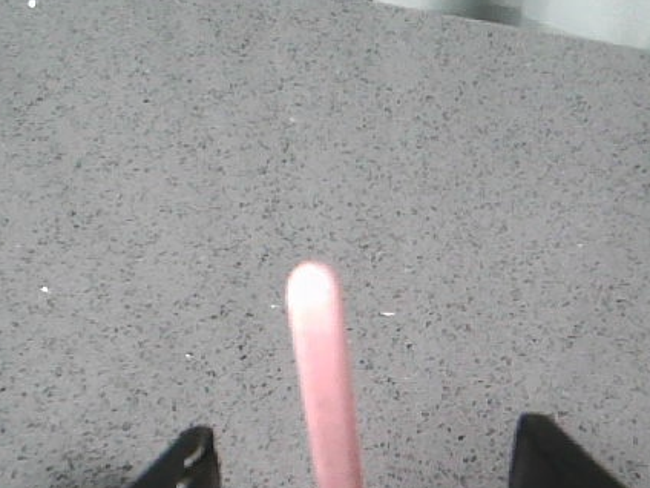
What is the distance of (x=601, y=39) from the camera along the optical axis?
0.426 meters

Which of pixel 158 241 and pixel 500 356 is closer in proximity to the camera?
pixel 500 356

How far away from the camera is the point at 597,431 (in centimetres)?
29.8

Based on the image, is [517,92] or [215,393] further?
[517,92]

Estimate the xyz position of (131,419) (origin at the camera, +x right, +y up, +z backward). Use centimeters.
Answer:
(-8.2, -7.5, -32.4)

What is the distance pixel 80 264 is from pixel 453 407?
191mm

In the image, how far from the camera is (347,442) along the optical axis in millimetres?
108

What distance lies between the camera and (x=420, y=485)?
0.963 feet

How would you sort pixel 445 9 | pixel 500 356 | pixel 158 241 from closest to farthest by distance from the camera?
pixel 500 356
pixel 158 241
pixel 445 9

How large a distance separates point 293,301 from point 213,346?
0.253m

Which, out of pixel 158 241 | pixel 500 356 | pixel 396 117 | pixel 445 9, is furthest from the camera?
pixel 445 9

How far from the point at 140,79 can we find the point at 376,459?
260 millimetres

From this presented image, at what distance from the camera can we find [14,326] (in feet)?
1.171

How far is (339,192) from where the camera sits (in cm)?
38.1

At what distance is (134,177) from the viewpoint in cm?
40.1

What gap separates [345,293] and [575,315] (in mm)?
103

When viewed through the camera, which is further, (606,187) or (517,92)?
(517,92)

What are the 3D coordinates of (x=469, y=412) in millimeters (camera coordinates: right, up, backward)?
(60, -70, -308)

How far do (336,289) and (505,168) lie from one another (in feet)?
0.983

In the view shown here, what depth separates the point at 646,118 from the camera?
1.266ft

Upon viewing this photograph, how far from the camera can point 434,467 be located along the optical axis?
0.297 meters

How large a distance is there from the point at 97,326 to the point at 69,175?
9.5 centimetres

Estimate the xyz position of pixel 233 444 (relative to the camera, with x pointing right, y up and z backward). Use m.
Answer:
(-0.038, -0.083, -0.312)
